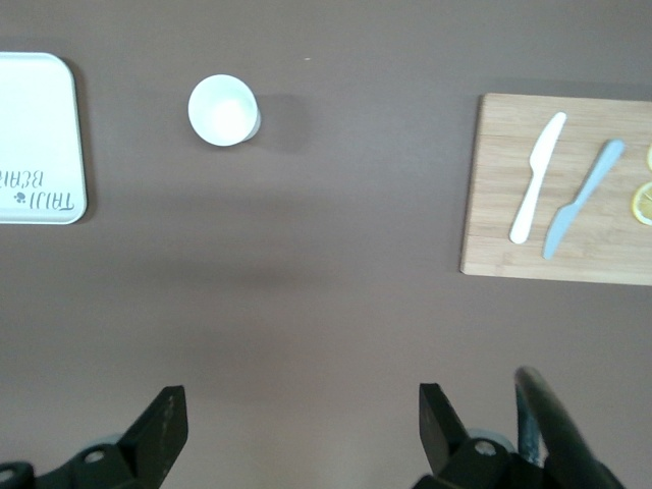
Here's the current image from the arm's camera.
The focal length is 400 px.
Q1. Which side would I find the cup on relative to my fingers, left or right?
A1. left

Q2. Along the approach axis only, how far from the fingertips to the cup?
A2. ~35 cm

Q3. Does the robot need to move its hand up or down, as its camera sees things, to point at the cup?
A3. up

